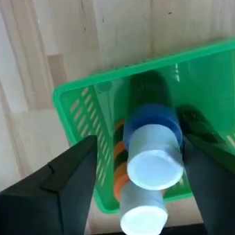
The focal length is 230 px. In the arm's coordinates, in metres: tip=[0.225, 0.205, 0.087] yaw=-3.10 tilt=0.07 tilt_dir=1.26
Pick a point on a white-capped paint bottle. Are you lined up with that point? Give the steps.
White-capped paint bottle: pixel (154, 164)
Where the gripper would land: (144, 148)
Error right in the image ≈ 0.004 m
Error up in the image ≈ -0.004 m
Image right, in the arm's axes = (cos(yaw), sin(yaw)) = (cos(-3.10), sin(-3.10)) = (-0.999, -0.042)
Image up, in the arm's axes = (-sin(yaw), cos(yaw)) = (0.042, -0.999)
Move = error right × image right + error up × image up = 0.004 × (-0.999, -0.042) + (-0.004) × (0.042, -0.999) = (-0.004, 0.004) m
Goal = tip + move = (0.225, 0.205) + (-0.004, 0.004) = (0.221, 0.209) m
Distance to move = √((-0.004)² + 0.004²) = 0.006 m
Lined up (within 0.02 m)? 0.006 < 0.02, so yes
